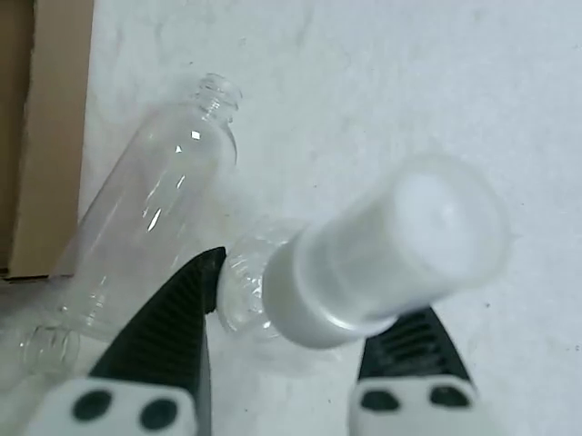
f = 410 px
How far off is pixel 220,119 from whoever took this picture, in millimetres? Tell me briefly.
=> Around 204mm.
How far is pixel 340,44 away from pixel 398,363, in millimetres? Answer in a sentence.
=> That's roughly 176mm.
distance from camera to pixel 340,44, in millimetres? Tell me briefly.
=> 216mm or so.
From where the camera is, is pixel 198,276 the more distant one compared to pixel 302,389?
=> no
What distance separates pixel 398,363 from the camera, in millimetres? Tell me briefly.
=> Depth: 90mm.
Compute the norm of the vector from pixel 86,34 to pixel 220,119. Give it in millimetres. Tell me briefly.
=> Looks like 77mm.
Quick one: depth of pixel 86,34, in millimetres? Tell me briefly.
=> Estimated at 202mm.
